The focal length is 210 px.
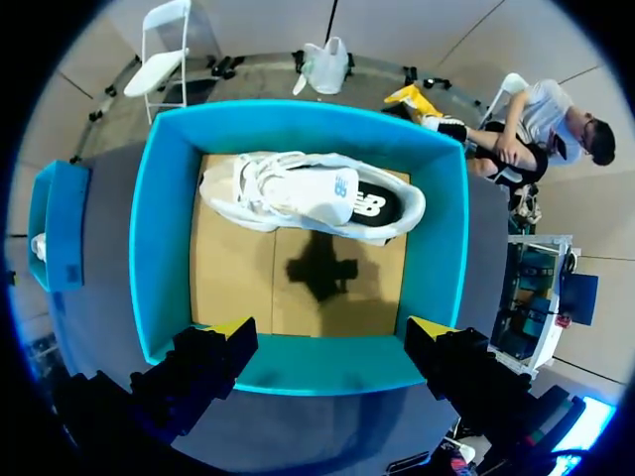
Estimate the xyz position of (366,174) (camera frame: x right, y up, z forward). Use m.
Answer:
(0.043, 0.085, 0.242)

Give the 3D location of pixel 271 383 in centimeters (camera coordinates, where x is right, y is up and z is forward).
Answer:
(-6.5, -15.1, 18.3)

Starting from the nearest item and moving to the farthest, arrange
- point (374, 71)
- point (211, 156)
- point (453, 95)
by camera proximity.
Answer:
point (211, 156), point (374, 71), point (453, 95)

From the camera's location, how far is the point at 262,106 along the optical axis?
16.8 centimetres

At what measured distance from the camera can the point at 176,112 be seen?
5.91 inches

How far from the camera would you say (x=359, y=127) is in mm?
205

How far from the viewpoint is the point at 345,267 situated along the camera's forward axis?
320 millimetres

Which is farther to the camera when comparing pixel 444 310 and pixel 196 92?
pixel 196 92

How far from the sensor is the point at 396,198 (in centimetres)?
27.3

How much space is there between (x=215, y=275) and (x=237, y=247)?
0.193 feet

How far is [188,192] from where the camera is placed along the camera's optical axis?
256 millimetres

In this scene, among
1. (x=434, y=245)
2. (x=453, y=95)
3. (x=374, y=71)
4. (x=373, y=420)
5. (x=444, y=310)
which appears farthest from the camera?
(x=453, y=95)

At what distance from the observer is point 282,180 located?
8.73 inches

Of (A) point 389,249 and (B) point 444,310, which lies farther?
(A) point 389,249

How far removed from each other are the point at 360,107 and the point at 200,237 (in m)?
1.256

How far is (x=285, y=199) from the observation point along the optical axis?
0.215m

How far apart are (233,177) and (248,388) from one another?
24.0cm

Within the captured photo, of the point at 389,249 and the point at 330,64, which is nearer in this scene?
the point at 389,249

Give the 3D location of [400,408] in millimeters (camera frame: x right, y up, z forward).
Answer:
(159, -379, 353)

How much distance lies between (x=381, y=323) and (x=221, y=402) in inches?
14.45

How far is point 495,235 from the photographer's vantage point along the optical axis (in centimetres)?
38.2

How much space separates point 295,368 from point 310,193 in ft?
0.681

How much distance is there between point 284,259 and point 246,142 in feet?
0.589
